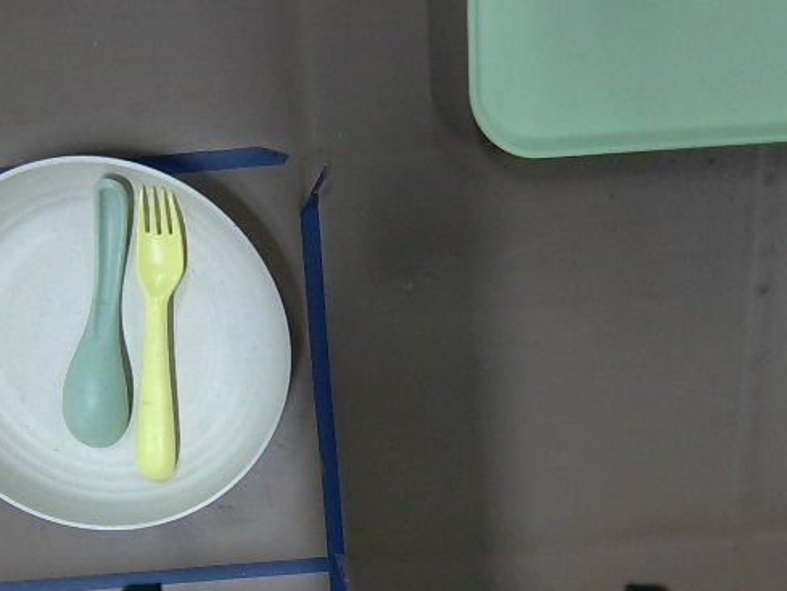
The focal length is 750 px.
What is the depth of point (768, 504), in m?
0.455
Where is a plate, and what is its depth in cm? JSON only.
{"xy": [0, 284], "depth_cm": 41.2}
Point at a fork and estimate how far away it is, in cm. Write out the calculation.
Pixel: (158, 214)
Edges: (160, 189), (160, 479)
Size in pixels = 479 − 189 = 290 px
Physical size ≈ 16.1 cm
Depth = focal length × physical size / size in pixels = 750 × 16.1 / 290 = 41.6 cm
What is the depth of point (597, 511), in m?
0.455
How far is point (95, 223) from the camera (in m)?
0.393
